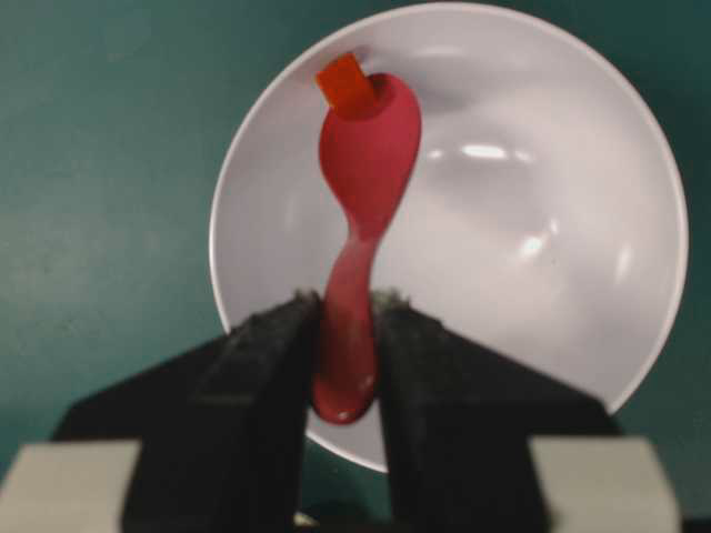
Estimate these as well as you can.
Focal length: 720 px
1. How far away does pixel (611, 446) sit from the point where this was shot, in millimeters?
80 mm.
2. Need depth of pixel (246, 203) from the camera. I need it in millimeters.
223 mm.
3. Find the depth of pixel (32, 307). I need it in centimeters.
29.3 cm.
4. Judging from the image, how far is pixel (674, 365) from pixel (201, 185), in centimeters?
18.2 cm.
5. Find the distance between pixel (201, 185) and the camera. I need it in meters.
0.266 m.
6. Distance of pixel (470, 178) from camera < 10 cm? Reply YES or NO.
NO.
